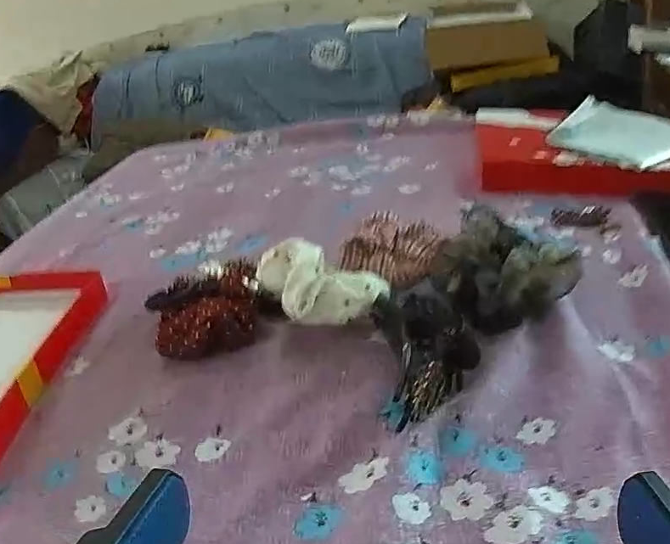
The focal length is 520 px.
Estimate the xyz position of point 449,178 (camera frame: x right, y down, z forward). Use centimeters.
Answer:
(12.9, -10.9, 58.3)

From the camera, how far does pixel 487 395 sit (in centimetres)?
28.3

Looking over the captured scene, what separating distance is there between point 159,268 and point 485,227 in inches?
11.86

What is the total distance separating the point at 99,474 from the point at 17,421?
0.095 meters

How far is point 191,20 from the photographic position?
2001 mm

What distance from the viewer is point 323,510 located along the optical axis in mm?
234

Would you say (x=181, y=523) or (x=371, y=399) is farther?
(x=371, y=399)

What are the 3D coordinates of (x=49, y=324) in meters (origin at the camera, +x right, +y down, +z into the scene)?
(-0.253, 0.040, 0.410)

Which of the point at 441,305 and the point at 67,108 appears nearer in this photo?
the point at 441,305

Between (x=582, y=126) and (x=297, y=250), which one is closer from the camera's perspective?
(x=297, y=250)

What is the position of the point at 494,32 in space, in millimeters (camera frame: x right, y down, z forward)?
(414, -668, 1278)

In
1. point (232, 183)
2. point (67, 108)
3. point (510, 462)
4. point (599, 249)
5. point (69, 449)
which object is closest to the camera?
point (510, 462)

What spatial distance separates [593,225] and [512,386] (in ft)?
0.789

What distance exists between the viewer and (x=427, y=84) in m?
1.547

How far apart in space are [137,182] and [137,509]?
0.723 meters

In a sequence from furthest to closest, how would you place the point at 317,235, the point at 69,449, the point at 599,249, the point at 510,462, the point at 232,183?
1. the point at 232,183
2. the point at 317,235
3. the point at 599,249
4. the point at 69,449
5. the point at 510,462

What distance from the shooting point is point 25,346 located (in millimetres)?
387

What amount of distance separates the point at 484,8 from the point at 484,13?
5.6 cm

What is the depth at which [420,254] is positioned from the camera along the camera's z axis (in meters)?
0.374

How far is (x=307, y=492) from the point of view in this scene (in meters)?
0.245

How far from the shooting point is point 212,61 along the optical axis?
1.842m

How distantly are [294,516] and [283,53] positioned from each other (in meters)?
1.774

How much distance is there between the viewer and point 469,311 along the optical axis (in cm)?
34.9
